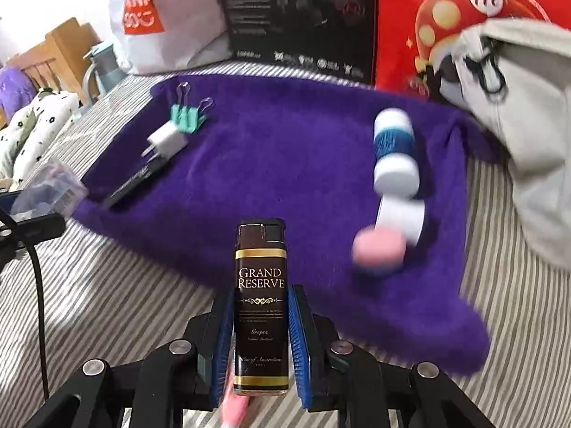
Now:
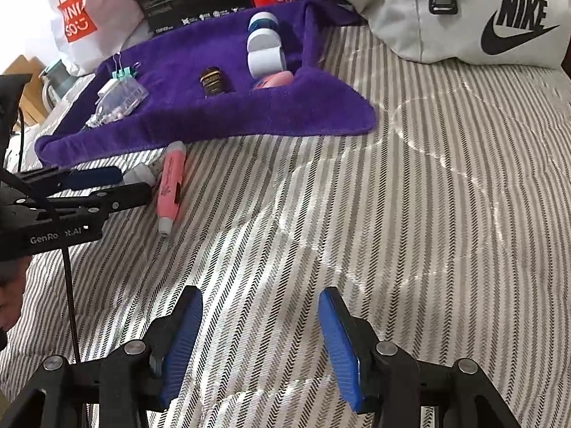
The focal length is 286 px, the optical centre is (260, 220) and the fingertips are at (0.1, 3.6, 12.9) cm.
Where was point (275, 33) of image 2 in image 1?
[414, 163]
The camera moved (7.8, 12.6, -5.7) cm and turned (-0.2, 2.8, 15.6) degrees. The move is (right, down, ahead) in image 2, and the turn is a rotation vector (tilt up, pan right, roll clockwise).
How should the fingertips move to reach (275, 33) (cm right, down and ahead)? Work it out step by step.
In image 1: (414, 163)
Lens distortion: too large to triangulate
Depth by eye ≈ 25.0 cm
Right of the camera ≈ 1.5 cm
Down from the camera ≈ -19.4 cm
From the fingertips = (right, down, depth) − fingertips = (1.5, -19.4, 25.0) − (0.1, 3.6, 12.9) = (1.4, -23.0, 12.1) cm
Would the fingertips close on that exact spot? no
